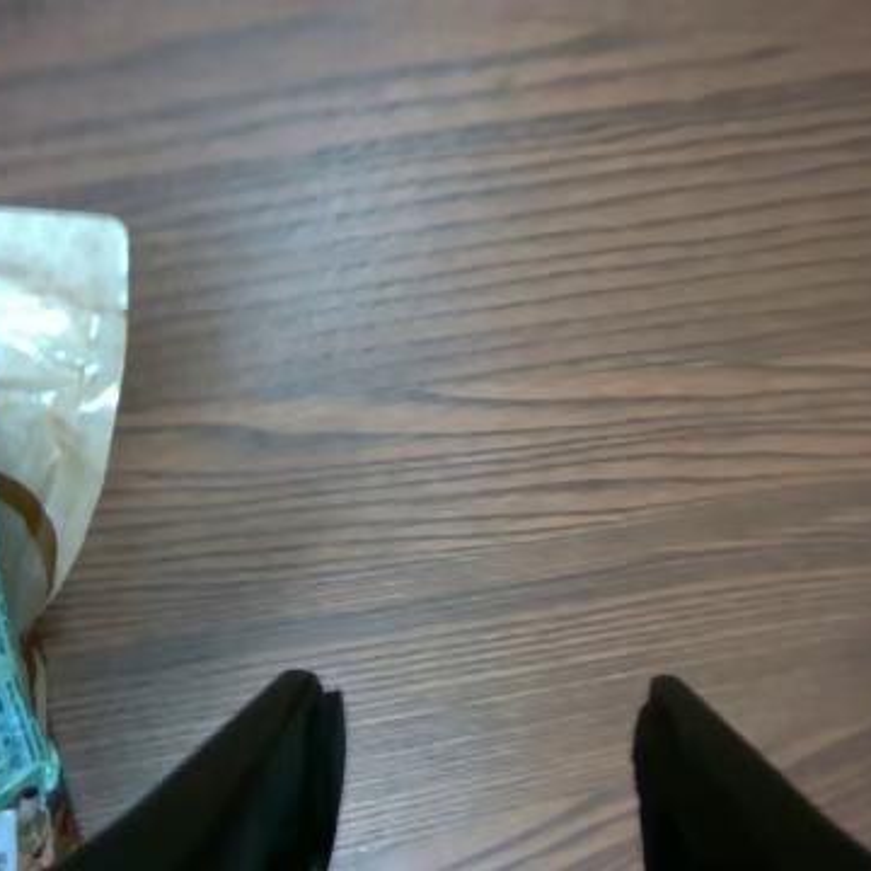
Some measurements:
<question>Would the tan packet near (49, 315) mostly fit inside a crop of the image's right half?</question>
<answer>No.</answer>
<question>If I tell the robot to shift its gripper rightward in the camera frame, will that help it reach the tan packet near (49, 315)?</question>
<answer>No.</answer>
